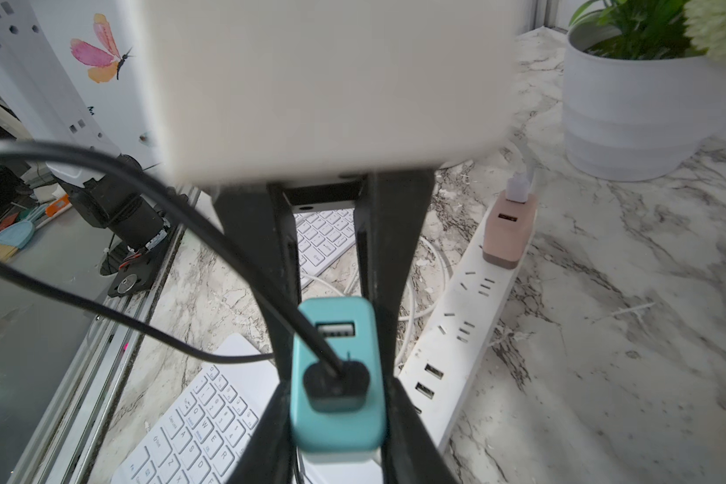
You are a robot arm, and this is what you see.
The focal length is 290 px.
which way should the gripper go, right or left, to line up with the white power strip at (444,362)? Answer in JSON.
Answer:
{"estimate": "right"}
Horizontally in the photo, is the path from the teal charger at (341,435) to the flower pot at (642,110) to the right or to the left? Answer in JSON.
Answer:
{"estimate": "right"}
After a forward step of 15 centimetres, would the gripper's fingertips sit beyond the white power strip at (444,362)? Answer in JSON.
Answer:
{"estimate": true}
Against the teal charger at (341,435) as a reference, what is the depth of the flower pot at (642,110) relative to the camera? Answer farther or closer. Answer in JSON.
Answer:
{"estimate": "farther"}
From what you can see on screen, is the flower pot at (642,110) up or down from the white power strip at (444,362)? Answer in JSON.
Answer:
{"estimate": "up"}
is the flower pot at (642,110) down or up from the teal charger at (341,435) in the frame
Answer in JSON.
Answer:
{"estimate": "up"}
